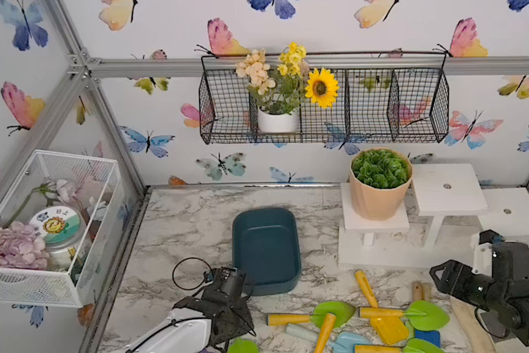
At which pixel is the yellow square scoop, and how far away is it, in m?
(392, 330), 0.939 m
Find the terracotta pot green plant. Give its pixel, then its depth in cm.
(380, 177), 85.6 cm
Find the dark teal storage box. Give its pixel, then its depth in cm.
(270, 235), 110.6 cm
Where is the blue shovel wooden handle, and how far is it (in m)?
(422, 292), 0.981 m
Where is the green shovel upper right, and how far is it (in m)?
(426, 316), 0.942 m
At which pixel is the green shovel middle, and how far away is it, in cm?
(344, 312), 96.2 cm
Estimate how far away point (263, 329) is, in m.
0.951
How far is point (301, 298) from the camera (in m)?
1.000
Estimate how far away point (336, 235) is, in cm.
110.9
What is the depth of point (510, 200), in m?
0.984
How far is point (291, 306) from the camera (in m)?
0.988
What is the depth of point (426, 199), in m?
0.895
